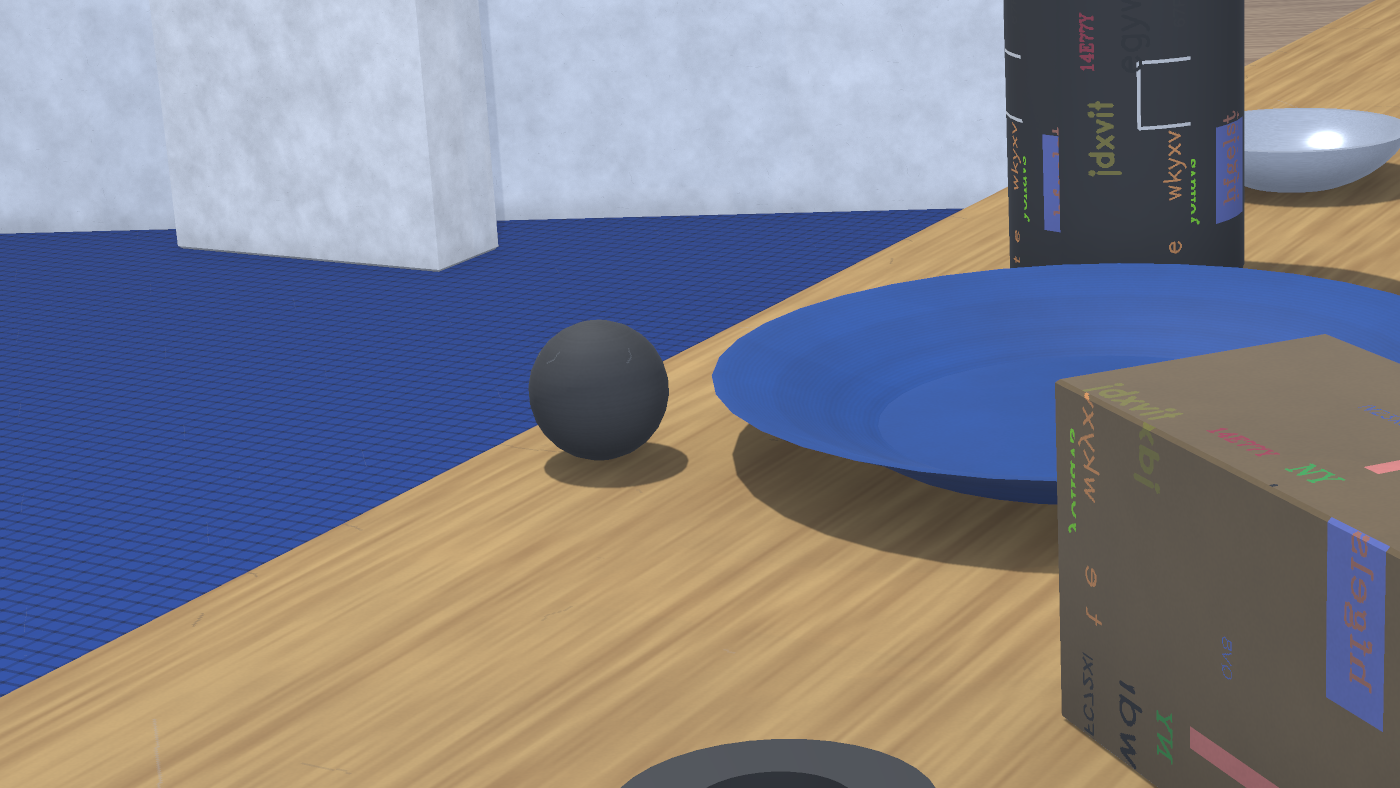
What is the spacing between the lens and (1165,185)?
86.2 cm

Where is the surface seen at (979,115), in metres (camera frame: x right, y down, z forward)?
(0.409, -0.407, 3.867)

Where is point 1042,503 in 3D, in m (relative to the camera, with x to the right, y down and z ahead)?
(0.090, 0.029, 0.695)

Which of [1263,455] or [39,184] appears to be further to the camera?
[39,184]

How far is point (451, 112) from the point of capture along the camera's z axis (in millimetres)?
3702

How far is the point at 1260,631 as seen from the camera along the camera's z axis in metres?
0.480

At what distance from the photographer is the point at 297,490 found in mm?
2811

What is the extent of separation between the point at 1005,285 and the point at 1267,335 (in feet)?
0.286

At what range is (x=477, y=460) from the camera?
2.496 feet

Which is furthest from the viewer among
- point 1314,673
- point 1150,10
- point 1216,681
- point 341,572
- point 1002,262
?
point 1002,262

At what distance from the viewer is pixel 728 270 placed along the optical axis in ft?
11.907

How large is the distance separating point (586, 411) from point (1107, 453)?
236 millimetres

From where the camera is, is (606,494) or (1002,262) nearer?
(606,494)

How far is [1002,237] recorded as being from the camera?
3.230 ft

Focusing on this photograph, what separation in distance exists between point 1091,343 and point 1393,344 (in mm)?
95

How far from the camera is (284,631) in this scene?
640 mm

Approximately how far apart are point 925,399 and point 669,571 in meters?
0.143
